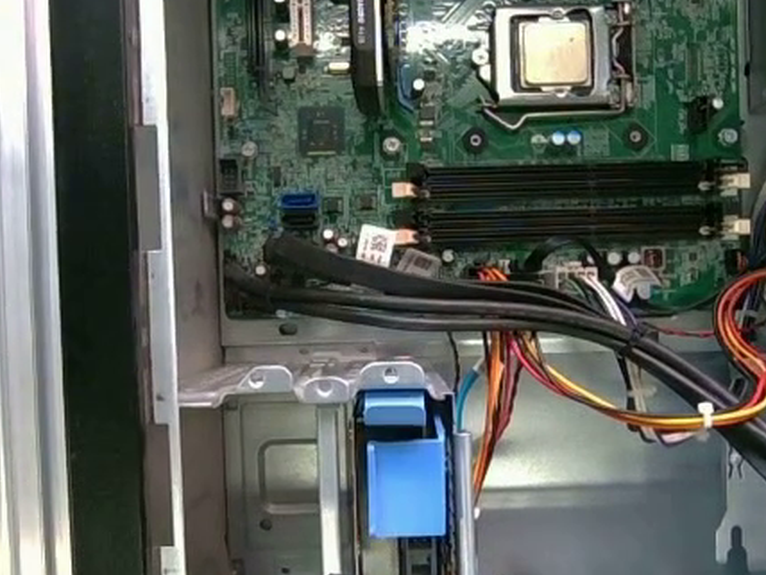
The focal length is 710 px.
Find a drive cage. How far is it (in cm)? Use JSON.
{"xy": [283, 386], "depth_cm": 18.9}
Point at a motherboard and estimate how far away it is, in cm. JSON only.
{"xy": [528, 102], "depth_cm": 32.4}
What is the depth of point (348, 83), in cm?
32.8
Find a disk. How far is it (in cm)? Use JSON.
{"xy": [405, 495], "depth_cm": 19.1}
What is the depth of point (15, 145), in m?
0.346
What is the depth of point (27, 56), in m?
0.346
